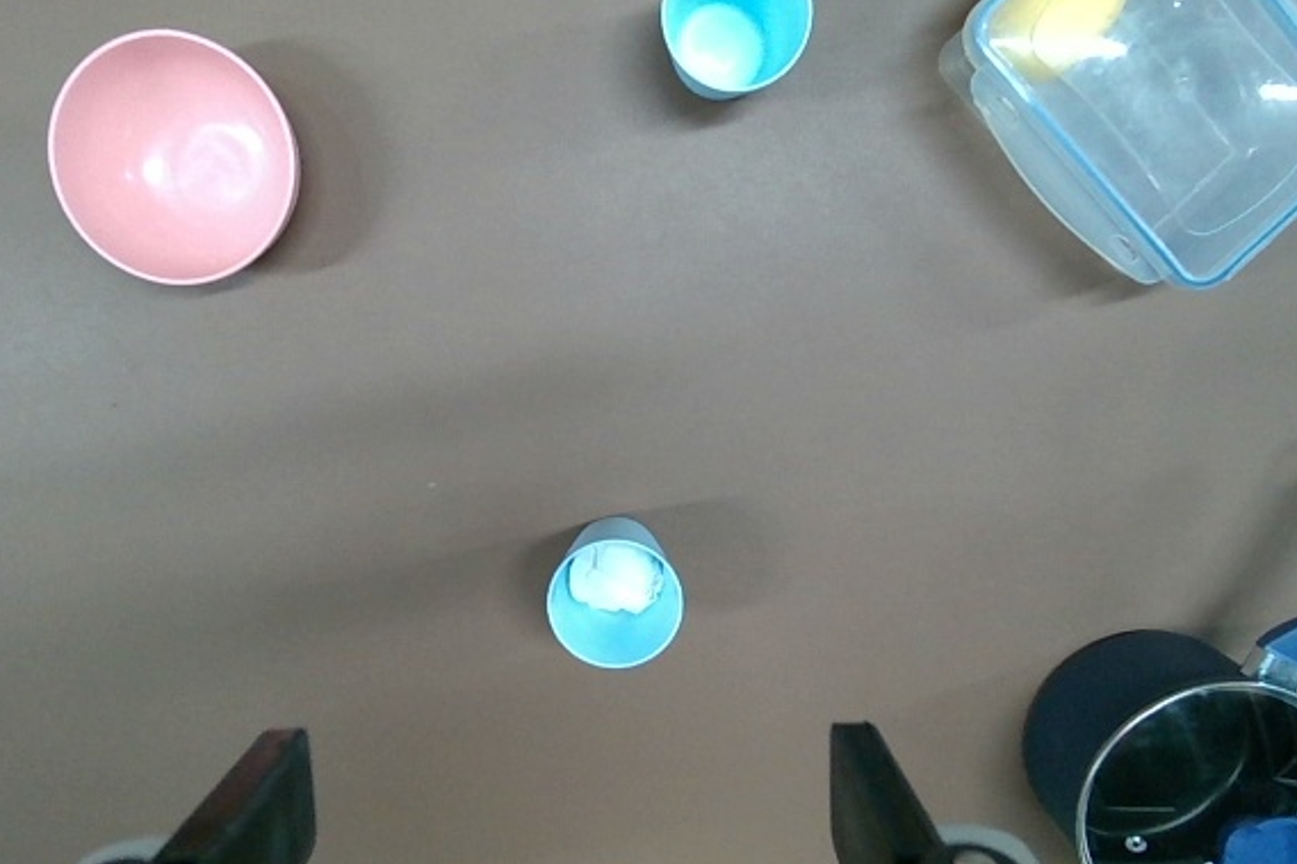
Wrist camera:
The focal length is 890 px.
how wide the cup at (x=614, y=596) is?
8.2 cm
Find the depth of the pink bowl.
52.2 cm
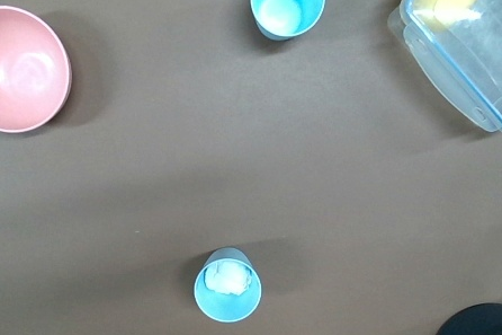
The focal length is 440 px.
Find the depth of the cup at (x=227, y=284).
55.0 cm
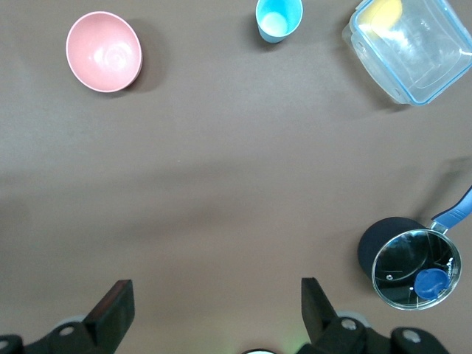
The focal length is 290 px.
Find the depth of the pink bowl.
54.9 cm
